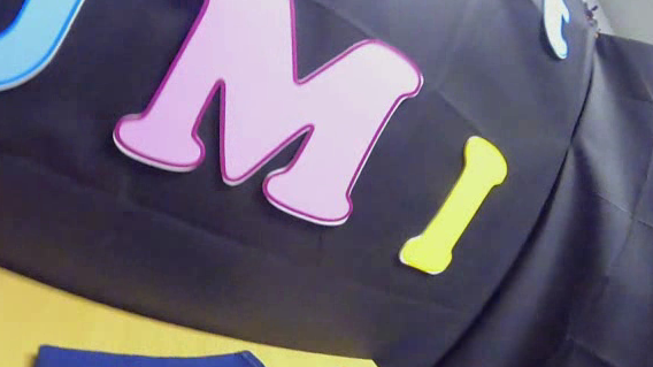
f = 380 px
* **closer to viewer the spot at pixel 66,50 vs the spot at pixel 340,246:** the spot at pixel 66,50
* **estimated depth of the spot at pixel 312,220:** 55.4 centimeters
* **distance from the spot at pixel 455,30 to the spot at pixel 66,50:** 58.3 centimeters
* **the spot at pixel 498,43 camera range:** 60.4 centimeters
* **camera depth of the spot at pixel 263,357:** 63.2 centimeters
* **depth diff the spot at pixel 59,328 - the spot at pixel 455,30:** -14.4 centimeters
